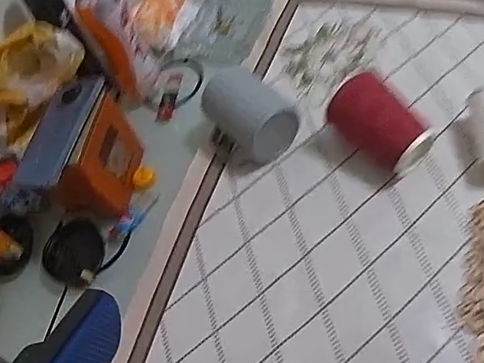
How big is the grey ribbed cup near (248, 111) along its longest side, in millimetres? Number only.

126

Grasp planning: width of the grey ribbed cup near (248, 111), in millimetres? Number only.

77

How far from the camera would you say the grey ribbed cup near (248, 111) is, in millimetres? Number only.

529

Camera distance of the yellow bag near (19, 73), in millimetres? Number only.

508

